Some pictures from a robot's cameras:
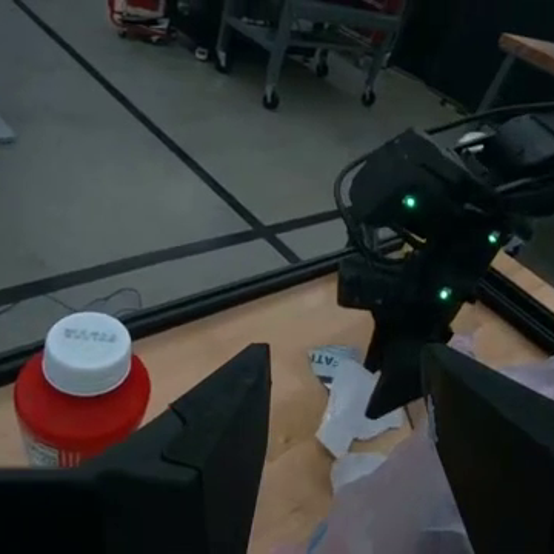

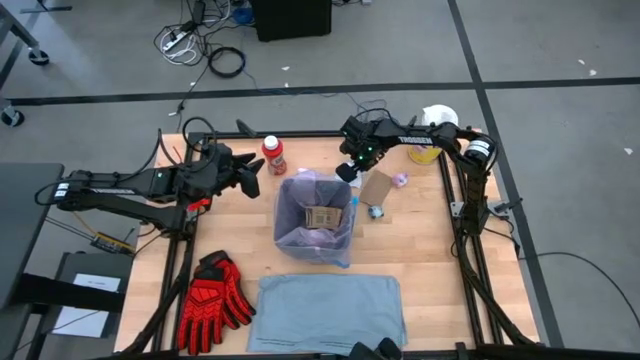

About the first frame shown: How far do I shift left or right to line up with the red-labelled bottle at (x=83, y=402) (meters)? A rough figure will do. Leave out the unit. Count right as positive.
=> -0.12
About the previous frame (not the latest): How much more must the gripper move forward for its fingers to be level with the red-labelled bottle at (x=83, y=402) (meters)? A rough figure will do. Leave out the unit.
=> 0.11
